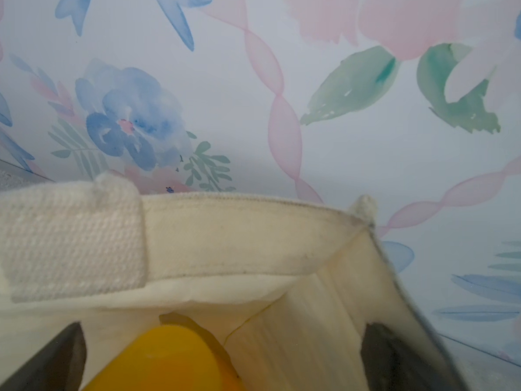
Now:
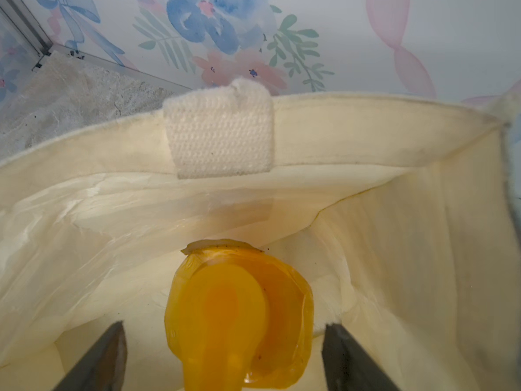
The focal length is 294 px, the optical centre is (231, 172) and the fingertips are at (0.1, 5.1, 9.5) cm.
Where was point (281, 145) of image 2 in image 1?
[157, 253]
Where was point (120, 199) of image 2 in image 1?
out of view
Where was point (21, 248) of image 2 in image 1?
out of view
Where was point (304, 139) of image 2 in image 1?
[184, 246]
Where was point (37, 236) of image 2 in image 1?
out of view
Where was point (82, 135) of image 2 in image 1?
out of view
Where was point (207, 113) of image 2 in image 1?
[55, 211]
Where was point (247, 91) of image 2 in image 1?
[109, 187]
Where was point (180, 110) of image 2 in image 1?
[17, 207]
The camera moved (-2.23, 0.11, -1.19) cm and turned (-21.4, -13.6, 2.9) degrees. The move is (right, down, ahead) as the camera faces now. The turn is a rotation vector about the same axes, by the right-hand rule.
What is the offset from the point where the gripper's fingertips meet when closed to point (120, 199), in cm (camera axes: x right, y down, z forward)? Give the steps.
Same point in image 1: out of view, so can't triangulate
Depth by eye ≈ 16.3 cm
Right of the camera = (x − centre x) × depth / focal length = (120 − 231) × 16.3 / 294 = -6.2 cm
Down from the camera = (y − centre y) × depth / focal length = (199 − 172) × 16.3 / 294 = 1.5 cm
Offset = (right, down, depth) − fingertips = (-6.2, 1.5, 16.3) − (0.1, 5.1, 9.5) = (-6.3, -3.6, 6.8) cm
If I closed now, would that point be between the fingertips? no
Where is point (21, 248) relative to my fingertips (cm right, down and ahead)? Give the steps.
Same point in image 1: out of view, so can't triangulate
Depth by eye ≈ 15.3 cm
Right of the camera ≈ -10.9 cm
Down from the camera ≈ 3.7 cm
Offset = (right, down, depth) − fingertips = (-10.9, 3.7, 15.3) − (0.1, 5.1, 9.5) = (-11.0, -1.4, 5.8) cm
If I closed now, would that point be between the fingertips? no
